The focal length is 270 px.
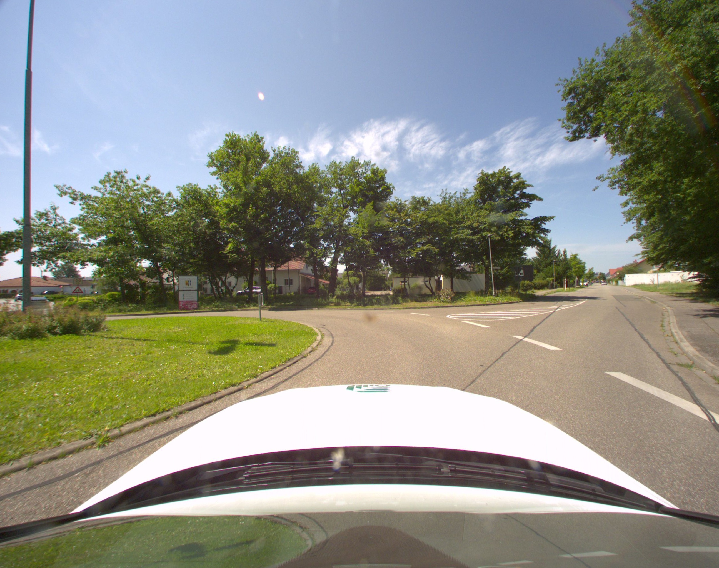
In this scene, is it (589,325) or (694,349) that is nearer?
(694,349)

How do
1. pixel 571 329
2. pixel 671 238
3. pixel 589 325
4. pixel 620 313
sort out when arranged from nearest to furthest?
1. pixel 571 329
2. pixel 589 325
3. pixel 620 313
4. pixel 671 238

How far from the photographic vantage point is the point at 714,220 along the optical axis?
12254 mm

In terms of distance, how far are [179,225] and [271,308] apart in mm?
9267

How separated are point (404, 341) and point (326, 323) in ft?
15.3

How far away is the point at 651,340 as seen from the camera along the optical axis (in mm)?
6566

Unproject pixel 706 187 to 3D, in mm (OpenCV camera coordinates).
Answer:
(17630, -4846, 13260)

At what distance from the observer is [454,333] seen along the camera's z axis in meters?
7.94

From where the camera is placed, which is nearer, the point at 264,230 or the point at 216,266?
the point at 264,230

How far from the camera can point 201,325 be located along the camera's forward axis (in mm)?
8702

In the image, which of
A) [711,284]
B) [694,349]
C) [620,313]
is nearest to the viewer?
[694,349]

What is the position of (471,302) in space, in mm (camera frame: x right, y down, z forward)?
(7786, 1283, 18432)

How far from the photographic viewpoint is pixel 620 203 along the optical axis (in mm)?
12007

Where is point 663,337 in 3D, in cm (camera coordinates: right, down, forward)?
(795, 138, 689)

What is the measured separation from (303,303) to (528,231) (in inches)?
704

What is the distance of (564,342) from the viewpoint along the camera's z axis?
6.53m

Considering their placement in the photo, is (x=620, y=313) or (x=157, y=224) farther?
(x=157, y=224)

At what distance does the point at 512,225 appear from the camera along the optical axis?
2025cm

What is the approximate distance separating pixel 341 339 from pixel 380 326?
2.39 meters

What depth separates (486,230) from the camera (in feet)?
70.6

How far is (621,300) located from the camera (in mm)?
18777

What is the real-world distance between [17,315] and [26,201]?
280cm

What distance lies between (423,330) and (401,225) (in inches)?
538
